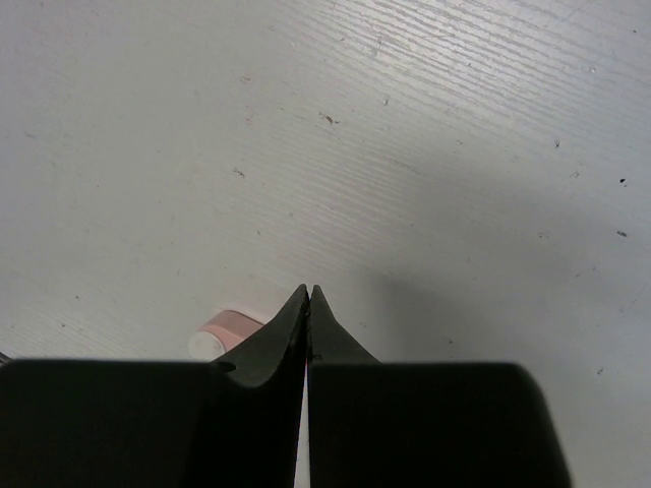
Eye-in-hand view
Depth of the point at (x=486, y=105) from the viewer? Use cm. It's roughly 18.5 cm from the lens.
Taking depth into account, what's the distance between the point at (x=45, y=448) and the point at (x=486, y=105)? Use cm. I get 20.0 cm.
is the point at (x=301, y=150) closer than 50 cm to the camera Yes.
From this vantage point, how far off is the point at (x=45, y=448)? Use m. Close to 0.030 m.
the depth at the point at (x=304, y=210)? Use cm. It's about 22.7 cm away.
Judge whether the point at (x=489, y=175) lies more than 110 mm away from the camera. Yes.
